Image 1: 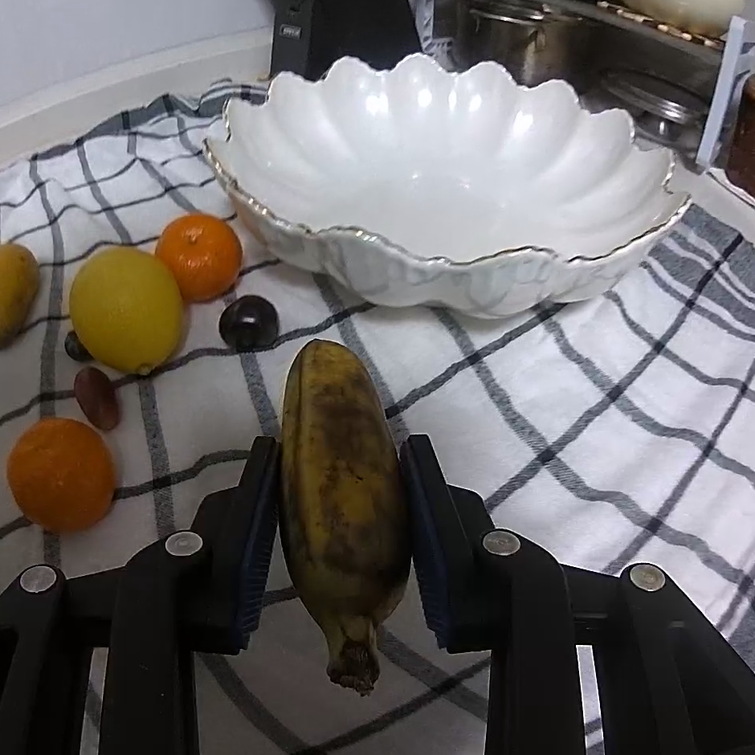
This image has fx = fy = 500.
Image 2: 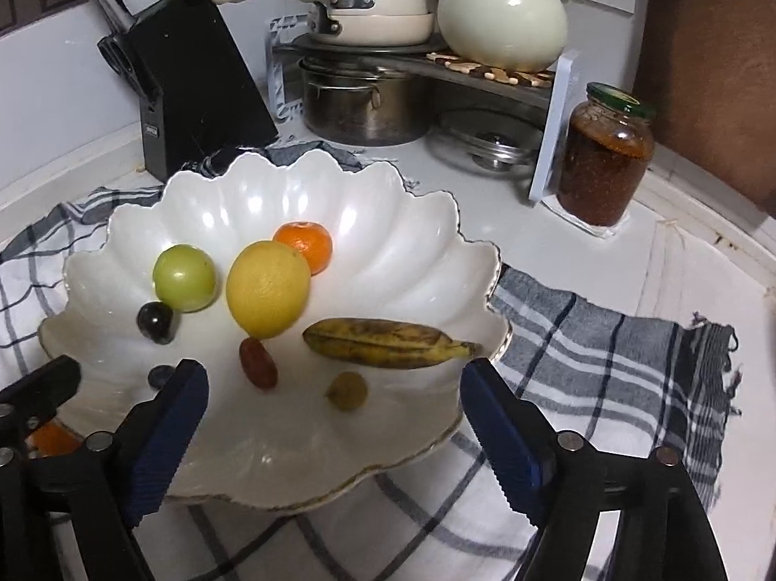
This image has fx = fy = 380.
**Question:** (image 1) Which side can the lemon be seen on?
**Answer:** left

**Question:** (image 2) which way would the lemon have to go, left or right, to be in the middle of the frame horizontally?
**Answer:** right

